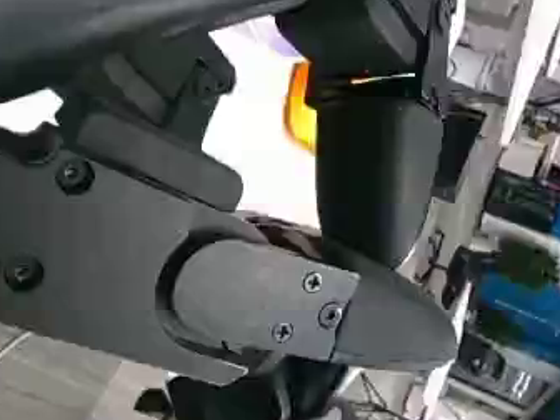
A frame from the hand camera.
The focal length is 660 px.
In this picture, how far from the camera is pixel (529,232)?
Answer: Approximately 5.346 m.
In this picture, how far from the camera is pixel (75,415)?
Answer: Approximately 1.724 m.
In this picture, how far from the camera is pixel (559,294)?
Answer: Approximately 5.360 m.
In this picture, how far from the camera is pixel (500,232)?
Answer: Approximately 5.460 m.
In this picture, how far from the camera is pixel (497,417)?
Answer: Approximately 5.572 m.
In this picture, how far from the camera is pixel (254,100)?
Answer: Approximately 0.384 m.
